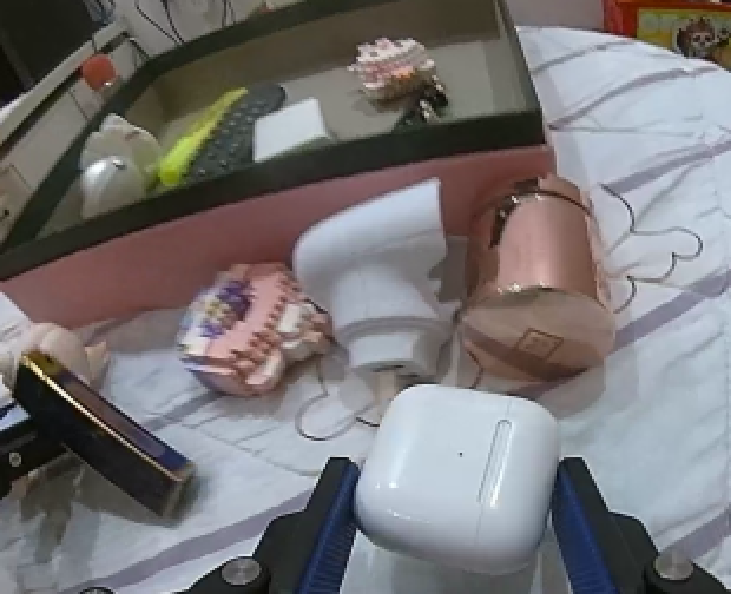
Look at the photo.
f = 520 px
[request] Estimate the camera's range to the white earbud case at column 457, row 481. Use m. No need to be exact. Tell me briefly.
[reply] Estimated at 0.10 m.
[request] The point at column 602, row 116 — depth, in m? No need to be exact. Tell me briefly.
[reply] Depth: 0.23 m.
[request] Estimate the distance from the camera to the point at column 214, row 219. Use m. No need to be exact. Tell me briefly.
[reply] Its depth is about 0.20 m.
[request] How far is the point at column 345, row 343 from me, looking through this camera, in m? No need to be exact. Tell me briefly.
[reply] About 0.16 m from the camera.
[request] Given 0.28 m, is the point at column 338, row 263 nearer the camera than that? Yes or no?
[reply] Yes
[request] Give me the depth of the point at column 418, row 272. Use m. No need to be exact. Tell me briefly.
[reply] Maybe 0.15 m.
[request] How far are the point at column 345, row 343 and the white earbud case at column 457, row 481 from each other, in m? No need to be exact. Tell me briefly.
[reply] Around 0.07 m.
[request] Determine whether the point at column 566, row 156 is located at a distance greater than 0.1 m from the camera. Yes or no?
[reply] Yes
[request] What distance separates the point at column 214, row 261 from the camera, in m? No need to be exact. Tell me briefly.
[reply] About 0.21 m.
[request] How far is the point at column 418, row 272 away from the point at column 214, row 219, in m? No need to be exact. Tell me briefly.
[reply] Close to 0.09 m.
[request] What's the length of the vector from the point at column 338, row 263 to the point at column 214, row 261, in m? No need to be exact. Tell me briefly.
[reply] Looks like 0.07 m.
